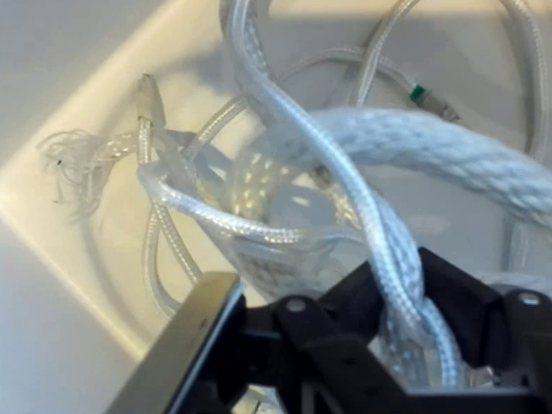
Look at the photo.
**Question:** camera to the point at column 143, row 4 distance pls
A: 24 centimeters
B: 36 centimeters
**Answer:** A

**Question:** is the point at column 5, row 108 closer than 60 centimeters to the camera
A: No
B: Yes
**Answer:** B

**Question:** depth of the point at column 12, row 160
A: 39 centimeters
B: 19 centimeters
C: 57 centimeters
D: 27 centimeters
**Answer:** D

